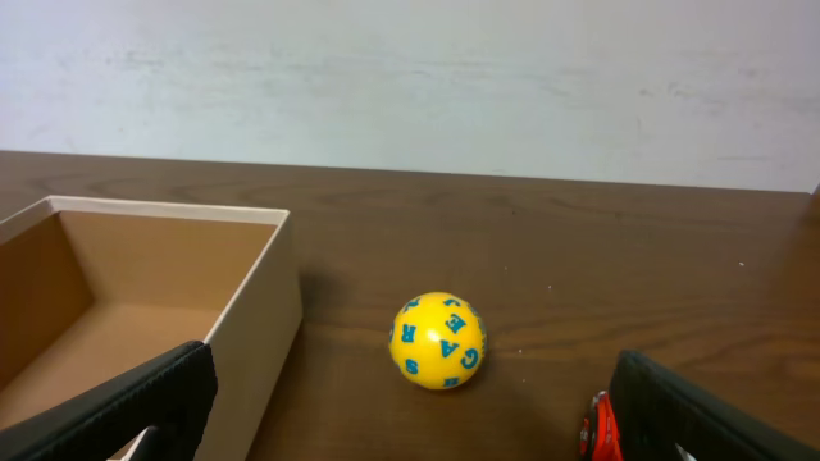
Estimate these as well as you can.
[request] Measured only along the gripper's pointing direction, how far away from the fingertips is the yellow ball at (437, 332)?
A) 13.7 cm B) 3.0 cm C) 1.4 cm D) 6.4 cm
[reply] A
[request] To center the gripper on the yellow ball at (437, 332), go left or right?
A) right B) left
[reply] A
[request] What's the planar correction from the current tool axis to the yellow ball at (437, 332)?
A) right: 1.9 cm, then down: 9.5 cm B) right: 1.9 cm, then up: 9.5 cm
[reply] A
